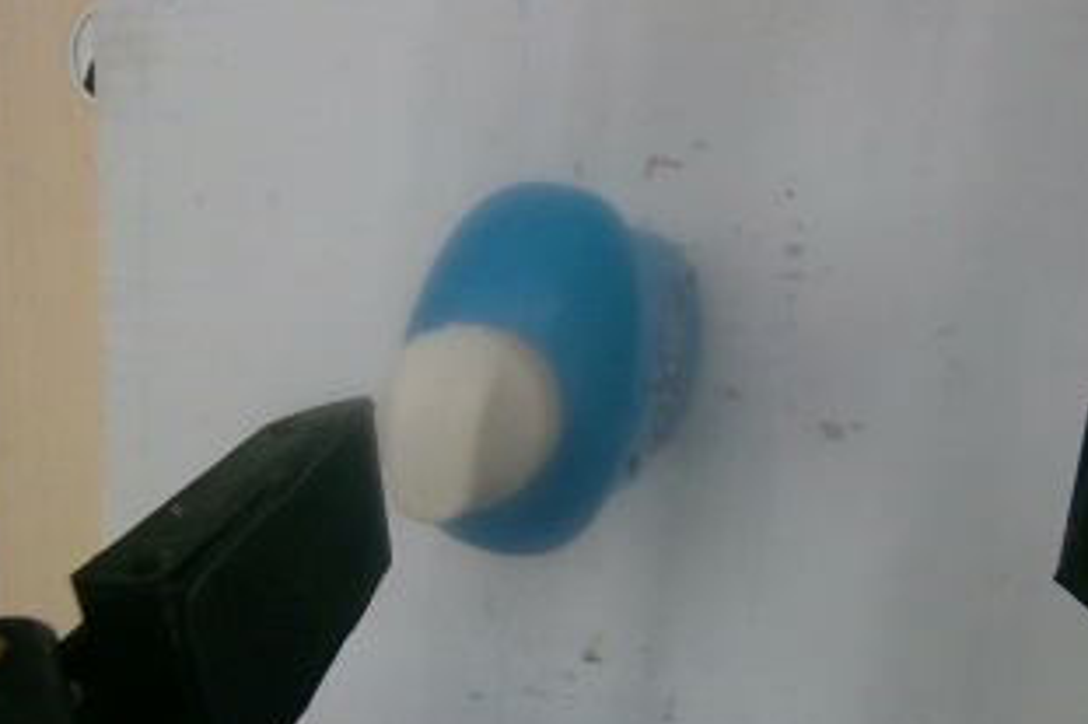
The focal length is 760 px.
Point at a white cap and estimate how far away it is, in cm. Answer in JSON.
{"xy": [470, 403], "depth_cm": 12.7}
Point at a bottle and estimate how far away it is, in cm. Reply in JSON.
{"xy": [544, 372], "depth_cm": 14.0}
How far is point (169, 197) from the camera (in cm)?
34.4
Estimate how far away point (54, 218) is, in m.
0.376
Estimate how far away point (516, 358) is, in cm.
13.4
